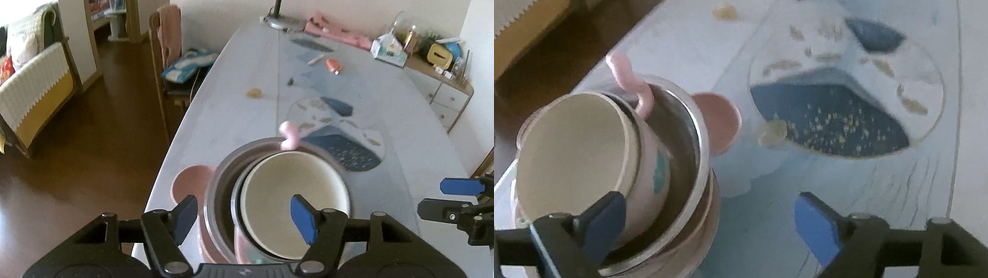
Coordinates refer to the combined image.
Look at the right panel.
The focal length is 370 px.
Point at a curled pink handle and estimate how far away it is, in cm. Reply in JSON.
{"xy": [626, 77], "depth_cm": 30.0}
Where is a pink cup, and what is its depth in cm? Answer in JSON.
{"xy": [650, 166], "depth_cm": 25.8}
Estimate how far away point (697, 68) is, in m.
0.491
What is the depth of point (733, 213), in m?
0.340
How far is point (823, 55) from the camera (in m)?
0.467
